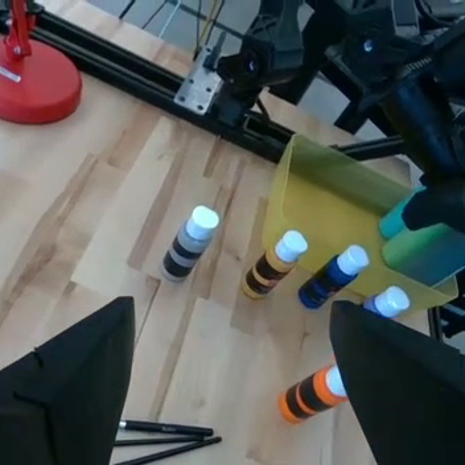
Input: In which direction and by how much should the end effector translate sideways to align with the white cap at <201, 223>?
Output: left by 0.5cm
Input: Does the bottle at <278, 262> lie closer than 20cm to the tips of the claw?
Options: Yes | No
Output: No
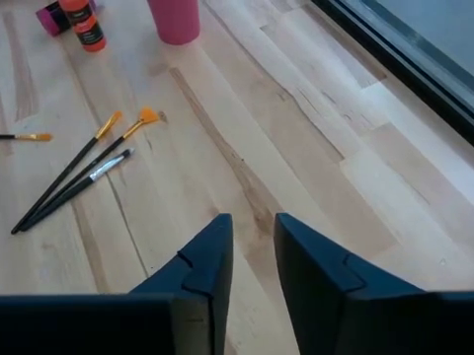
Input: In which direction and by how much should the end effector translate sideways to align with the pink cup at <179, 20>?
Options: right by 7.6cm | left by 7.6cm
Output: left by 7.6cm
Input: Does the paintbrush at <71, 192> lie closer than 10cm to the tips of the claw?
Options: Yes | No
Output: No
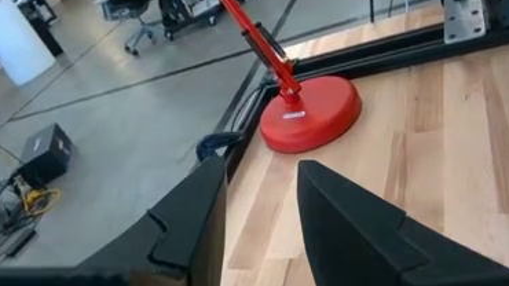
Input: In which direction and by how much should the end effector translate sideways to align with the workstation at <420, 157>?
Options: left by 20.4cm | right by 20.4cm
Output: right by 20.4cm
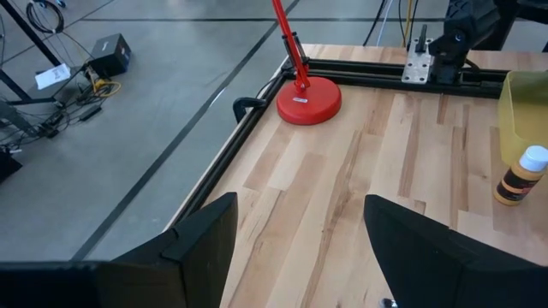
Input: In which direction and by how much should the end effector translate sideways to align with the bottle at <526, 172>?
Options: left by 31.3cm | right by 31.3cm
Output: right by 31.3cm
